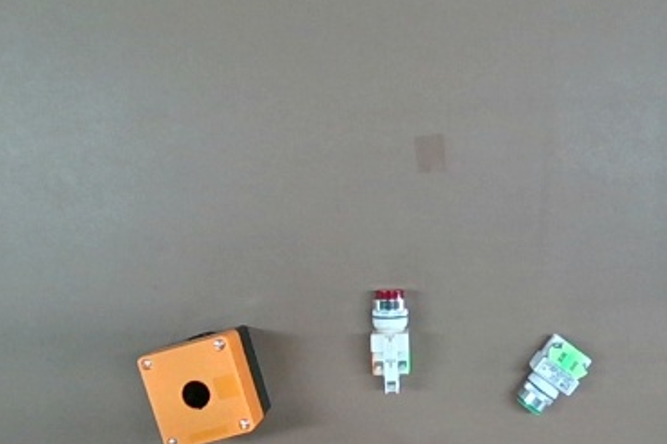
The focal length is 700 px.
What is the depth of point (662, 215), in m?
0.581
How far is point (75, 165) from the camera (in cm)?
57.0
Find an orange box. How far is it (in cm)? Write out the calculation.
Location: (203, 381)
Opposite edges: (151, 405), (259, 373)
Size in pixels = sqrt((259 - 151)^2 + (405 - 373)^2) = 113 px
Real size ≈ 8.4 cm
Distance from the camera = focal length * real size / size in pixels = 700 * 8.4 / 113 = 52.0 cm
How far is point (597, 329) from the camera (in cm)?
59.2
